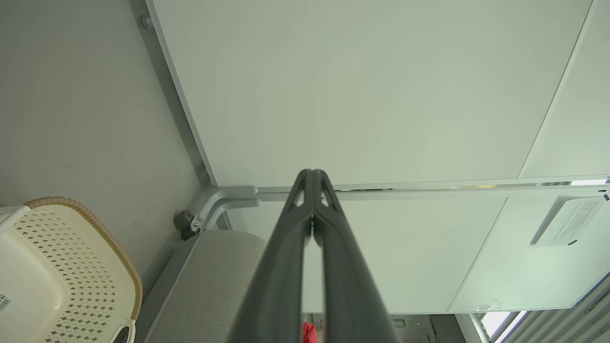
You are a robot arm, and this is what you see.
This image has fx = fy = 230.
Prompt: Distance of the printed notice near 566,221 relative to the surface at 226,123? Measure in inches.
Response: approximately 59.1 inches

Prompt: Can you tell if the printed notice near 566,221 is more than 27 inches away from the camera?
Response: yes

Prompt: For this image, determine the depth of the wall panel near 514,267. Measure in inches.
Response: approximately 46.4 inches

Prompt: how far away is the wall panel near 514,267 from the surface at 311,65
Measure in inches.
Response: approximately 56.4 inches

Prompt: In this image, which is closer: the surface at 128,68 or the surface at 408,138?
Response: the surface at 128,68

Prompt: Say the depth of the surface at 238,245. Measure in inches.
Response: approximately 30.1 inches

